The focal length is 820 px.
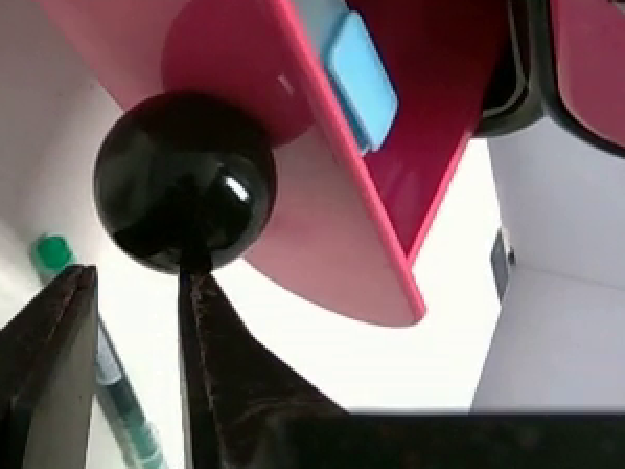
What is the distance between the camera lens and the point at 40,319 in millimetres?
110

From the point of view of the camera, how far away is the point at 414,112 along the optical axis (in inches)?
8.79

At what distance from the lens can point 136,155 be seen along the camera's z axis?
125 mm

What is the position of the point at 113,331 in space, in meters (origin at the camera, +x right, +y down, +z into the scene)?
(-0.068, 0.033, 0.275)

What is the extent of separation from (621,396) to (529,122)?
700 mm

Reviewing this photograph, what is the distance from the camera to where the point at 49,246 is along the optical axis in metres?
0.23

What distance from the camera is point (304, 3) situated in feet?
0.54

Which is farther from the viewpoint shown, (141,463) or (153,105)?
(141,463)

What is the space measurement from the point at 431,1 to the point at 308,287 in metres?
0.08

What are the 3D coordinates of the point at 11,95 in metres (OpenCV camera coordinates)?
(-0.081, -0.037, 0.211)

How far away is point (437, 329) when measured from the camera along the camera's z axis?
0.67 meters

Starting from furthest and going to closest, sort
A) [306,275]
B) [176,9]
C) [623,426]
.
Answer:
1. [306,275]
2. [176,9]
3. [623,426]

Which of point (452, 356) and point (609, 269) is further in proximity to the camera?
point (609, 269)

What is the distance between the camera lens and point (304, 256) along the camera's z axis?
18.2cm

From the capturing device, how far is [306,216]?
16.1 cm

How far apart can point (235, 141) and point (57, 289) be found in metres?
0.04

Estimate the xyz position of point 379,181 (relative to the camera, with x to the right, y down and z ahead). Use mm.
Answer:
(17, -14, 217)

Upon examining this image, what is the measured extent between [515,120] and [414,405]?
45.2 centimetres

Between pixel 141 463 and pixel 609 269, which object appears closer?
pixel 141 463

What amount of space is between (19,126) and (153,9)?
113 millimetres

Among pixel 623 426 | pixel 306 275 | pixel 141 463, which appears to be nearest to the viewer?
pixel 623 426

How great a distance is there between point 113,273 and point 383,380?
1.073 ft

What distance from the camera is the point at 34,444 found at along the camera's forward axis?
0.08 metres
